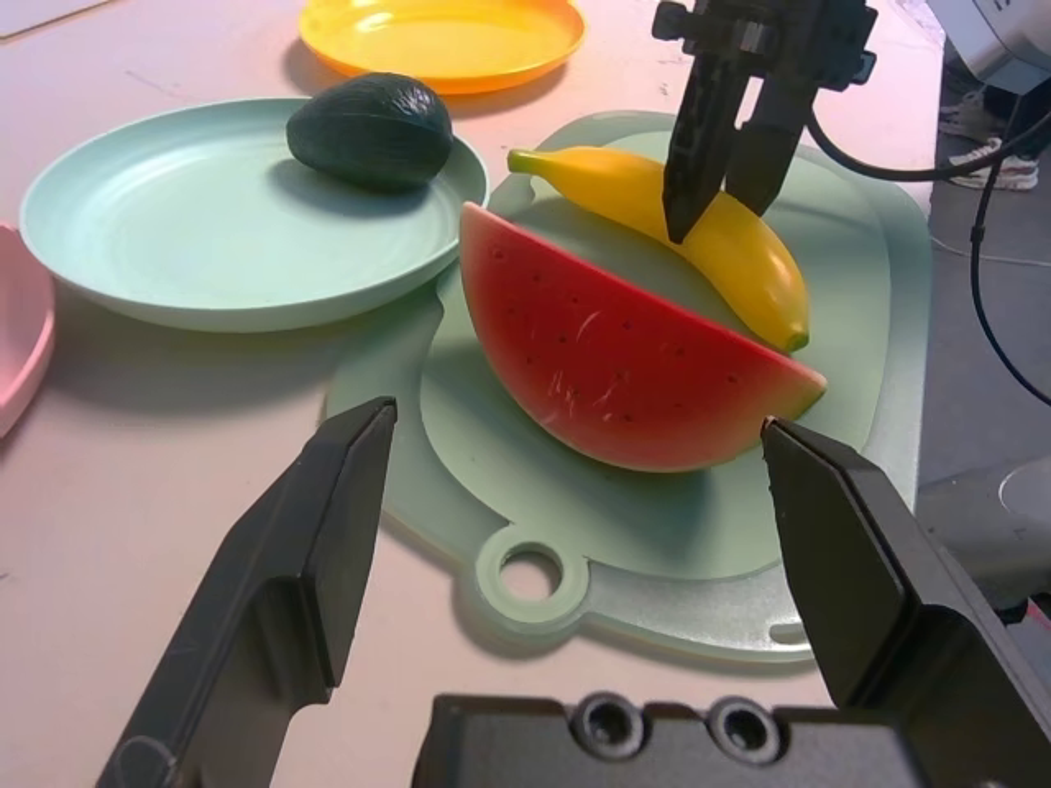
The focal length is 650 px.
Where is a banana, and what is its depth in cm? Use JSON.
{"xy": [618, 184], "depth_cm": 29.7}
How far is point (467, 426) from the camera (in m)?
0.217
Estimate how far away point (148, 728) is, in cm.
6.1
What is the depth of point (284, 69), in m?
0.424
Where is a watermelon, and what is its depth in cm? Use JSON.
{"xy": [636, 381], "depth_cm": 18.3}
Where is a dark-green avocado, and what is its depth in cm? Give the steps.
Pixel: (378, 130)
Edge pixels: (286, 132), (450, 132)
Span in pixels = 450 - 286 = 164 px
Actual span ≈ 8.1 cm
Depth = focal length · actual span / span in pixels = 650 · 8.1 / 164 = 32.1 cm
